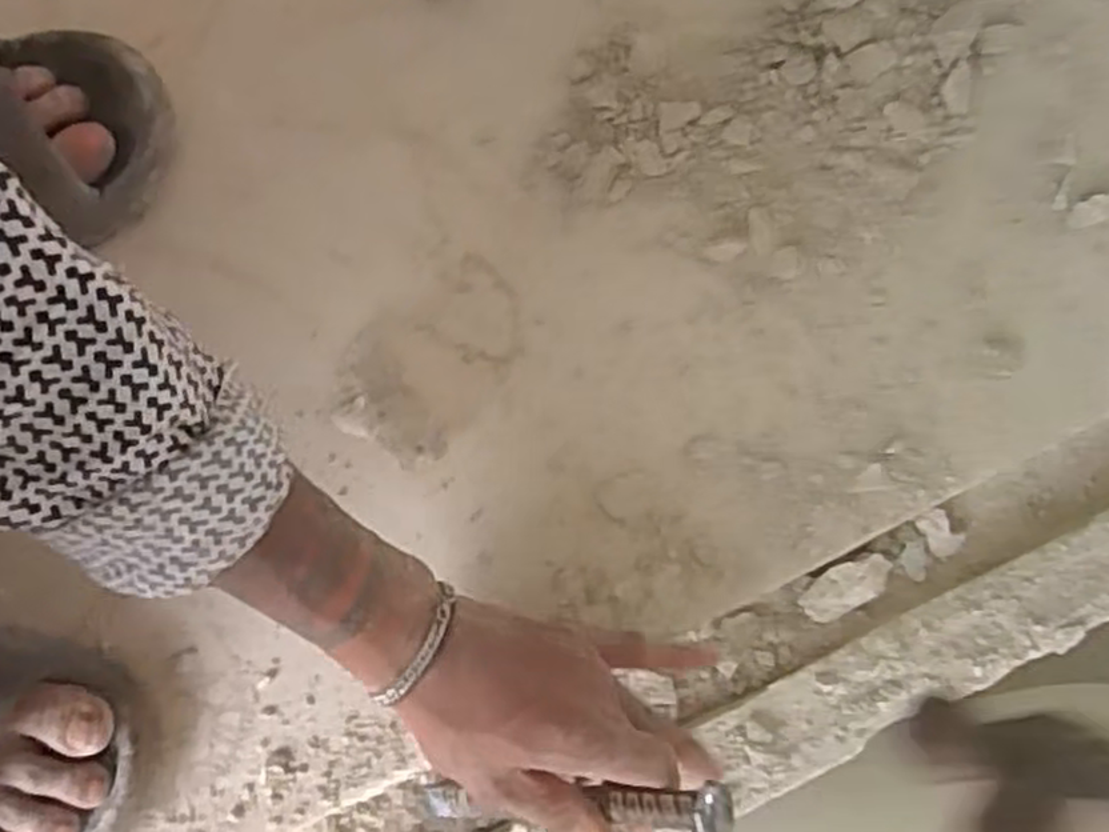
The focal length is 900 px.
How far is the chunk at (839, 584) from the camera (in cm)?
50.0
